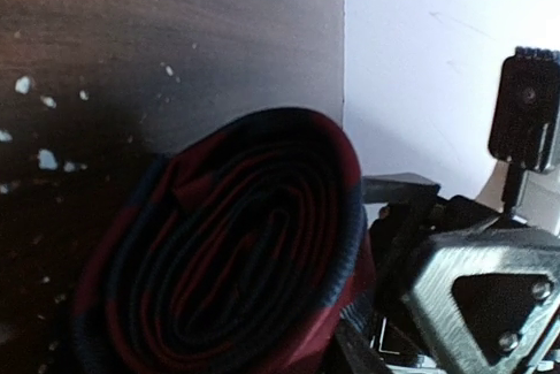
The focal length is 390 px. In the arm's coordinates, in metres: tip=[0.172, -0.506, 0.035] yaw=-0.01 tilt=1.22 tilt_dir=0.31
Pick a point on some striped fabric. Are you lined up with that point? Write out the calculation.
Striped fabric: at (219, 284)
Going straight down, the gripper lands at: (144, 316)
Error right in the picture ≈ -0.011 m (as if seen from straight overhead; perspective puts the point's pixel right of the landing spot)
Error up in the picture ≈ 0.024 m
Picture right, in the arm's axes = (cos(yaw), sin(yaw)) = (cos(-0.01), sin(-0.01)) = (1.000, -0.010)
Picture up, in the arm's axes = (-sin(yaw), cos(yaw)) = (0.010, 1.000)
Move = error right × picture right + error up × picture up = -0.011 × (1.000, -0.010) + 0.024 × (0.010, 1.000) = (-0.011, 0.024) m
New position = tip + move = (0.172, -0.506) + (-0.011, 0.024) = (0.161, -0.482) m
Length of the move = √((-0.011)² + 0.024²) = 0.026 m
Lined up (within 0.02 m)? 0.026 ≥ 0.02, so no
